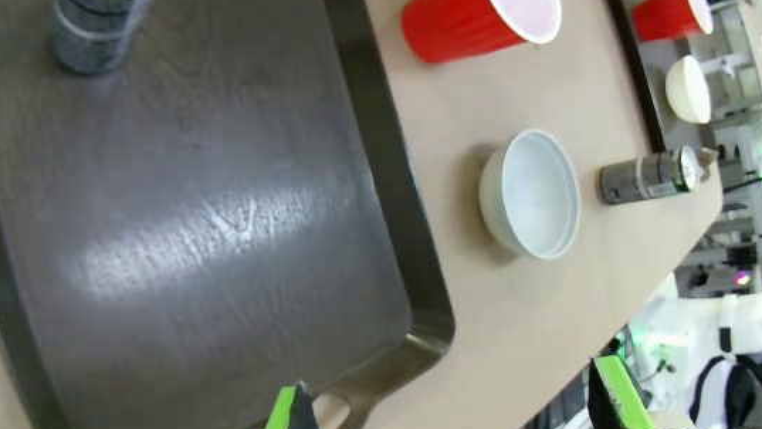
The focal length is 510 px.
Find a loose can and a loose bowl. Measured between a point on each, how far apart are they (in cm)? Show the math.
Loose can: pixel (653, 176), depth ≈ 53.7 cm
Loose bowl: pixel (531, 193), depth ≈ 48.4 cm
Offset across the image ≈ 15.7 cm
Depth offset = 53.7 - 48.4 = 5.3 cm
Distance = √(offset across the image² + depth offset²) = √(15.7² + 5.3²) = 16.6 cm
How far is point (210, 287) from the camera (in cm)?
29.2
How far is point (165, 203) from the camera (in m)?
0.28
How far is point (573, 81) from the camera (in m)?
0.61
